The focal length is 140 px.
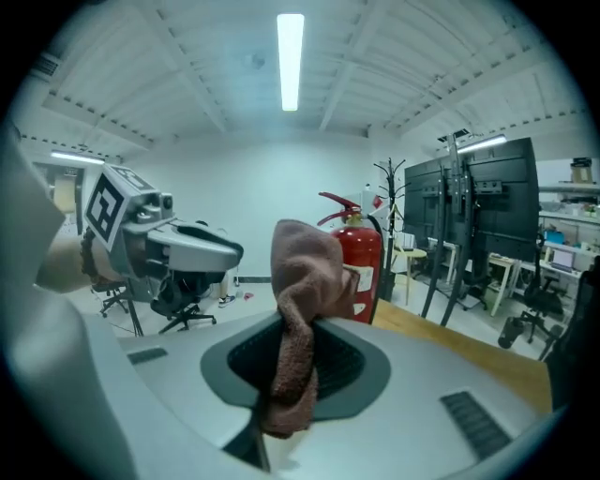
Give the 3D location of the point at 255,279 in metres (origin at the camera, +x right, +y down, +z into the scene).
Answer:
(-0.765, 0.747, 2.392)

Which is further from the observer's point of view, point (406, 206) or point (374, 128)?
point (374, 128)

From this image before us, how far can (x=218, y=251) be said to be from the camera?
0.454ft

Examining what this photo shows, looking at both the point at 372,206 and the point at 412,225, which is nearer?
the point at 412,225

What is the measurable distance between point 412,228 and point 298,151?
2.015 meters

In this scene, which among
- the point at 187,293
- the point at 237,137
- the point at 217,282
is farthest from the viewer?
the point at 237,137

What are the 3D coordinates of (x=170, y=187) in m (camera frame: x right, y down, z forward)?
(-2.389, -0.927, 2.009)

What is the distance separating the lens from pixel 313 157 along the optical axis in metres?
2.186

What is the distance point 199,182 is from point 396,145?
3674 mm

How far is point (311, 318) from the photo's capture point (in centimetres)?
9.3

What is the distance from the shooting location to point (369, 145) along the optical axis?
7.260 feet

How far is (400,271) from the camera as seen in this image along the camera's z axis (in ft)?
7.844

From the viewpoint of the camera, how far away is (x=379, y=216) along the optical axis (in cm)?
126.9

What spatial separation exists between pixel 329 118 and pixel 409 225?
1984 mm

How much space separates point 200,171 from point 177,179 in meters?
0.502

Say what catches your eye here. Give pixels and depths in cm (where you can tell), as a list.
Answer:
- cloth (305, 282)
- extinguisher (364, 268): 28.0 cm

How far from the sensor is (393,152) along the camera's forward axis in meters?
2.112

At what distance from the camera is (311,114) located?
1961mm
